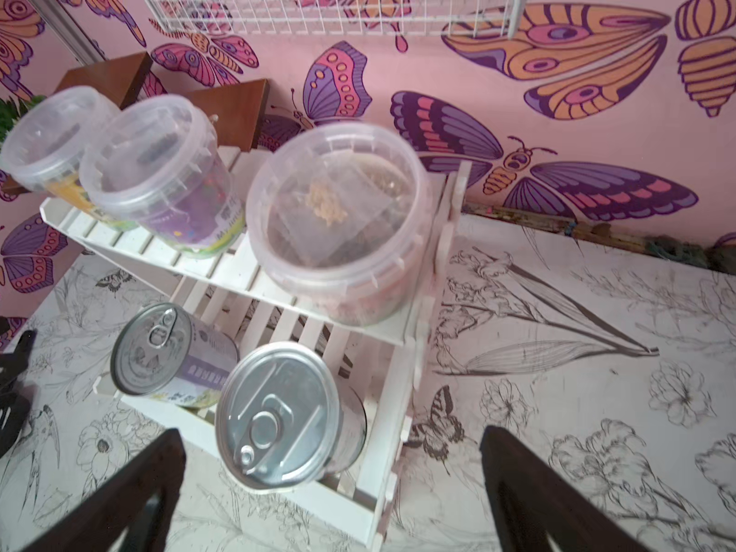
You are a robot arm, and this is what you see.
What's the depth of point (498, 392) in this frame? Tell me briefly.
From the viewpoint of this photo, point (498, 392) is 0.396 m away.
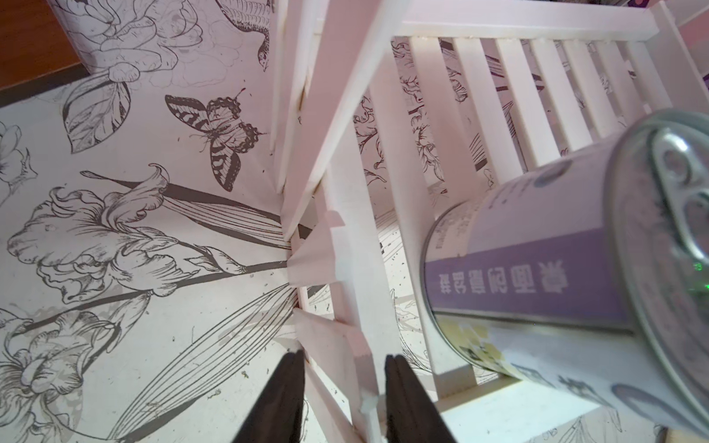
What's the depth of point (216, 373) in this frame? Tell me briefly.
From the viewpoint of this photo, point (216, 373) is 0.221 m away.
